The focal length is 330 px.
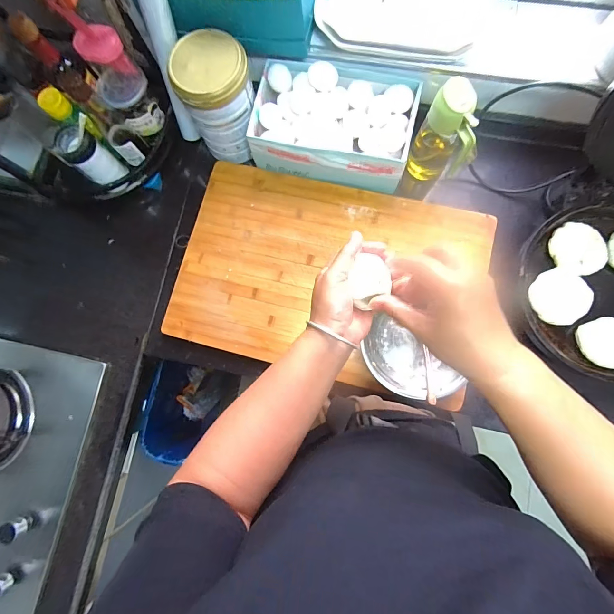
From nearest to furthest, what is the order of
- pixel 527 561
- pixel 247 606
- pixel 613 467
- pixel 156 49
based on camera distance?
pixel 247 606 → pixel 527 561 → pixel 613 467 → pixel 156 49

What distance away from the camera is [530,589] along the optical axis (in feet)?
0.630

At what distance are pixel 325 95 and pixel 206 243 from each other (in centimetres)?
33.8

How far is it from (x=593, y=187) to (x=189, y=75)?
666 millimetres

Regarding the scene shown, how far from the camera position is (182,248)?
65.6 centimetres

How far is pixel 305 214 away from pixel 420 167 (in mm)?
232

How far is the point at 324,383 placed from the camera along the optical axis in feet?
1.126

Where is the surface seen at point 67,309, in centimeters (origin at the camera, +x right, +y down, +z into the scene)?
(-49.0, 0.5, 67.3)

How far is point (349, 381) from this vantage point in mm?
564

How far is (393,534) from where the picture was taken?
0.718 feet

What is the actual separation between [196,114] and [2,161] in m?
0.373

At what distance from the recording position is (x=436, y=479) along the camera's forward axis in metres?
0.310

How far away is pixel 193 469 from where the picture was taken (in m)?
0.327

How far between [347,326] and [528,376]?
163mm

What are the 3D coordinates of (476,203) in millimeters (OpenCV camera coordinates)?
(335, -204, 648)

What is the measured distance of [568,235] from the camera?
1.775 ft

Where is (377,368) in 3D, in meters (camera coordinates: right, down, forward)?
(0.112, 0.098, 0.526)

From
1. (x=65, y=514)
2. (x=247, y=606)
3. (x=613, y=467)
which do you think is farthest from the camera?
(x=65, y=514)

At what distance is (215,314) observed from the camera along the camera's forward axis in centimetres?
62.5

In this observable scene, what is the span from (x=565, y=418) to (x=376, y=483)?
0.162 m

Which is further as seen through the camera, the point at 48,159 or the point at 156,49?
the point at 48,159

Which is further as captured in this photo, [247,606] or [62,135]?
[62,135]
